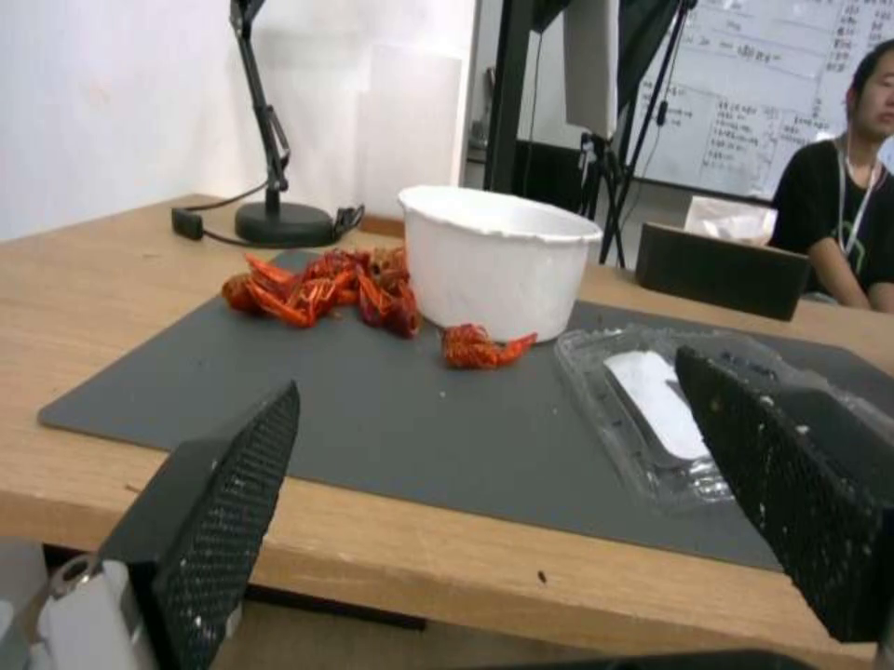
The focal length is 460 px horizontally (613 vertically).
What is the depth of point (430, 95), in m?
0.727
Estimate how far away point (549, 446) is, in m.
0.324
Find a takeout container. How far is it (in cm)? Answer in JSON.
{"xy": [494, 259], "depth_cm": 41.8}
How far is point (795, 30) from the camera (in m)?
2.239
